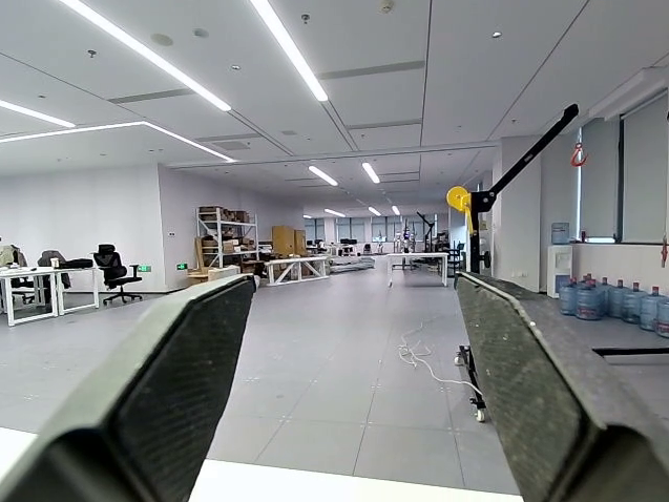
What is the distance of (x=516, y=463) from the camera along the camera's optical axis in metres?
0.066

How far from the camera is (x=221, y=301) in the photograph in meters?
0.081

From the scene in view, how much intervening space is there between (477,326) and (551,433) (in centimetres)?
3.3

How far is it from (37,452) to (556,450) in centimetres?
8.3

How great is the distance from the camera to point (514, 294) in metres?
0.071

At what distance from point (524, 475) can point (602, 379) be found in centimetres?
2.8

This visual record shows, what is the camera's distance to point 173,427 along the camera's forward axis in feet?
0.206

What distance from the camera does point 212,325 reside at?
76 mm

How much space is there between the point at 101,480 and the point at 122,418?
1.1cm

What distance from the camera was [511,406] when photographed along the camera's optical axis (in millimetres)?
67

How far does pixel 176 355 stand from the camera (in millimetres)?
64

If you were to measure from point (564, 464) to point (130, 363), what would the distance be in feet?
0.258

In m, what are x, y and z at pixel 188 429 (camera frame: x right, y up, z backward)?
(-0.031, -0.038, -0.067)

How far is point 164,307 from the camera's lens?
6.9 cm

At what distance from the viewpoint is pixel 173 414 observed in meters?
0.063

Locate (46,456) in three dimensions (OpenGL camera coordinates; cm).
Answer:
(-4.1, -2.9, -4.5)

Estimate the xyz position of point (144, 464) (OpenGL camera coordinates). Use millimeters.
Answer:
(-33, -38, -56)
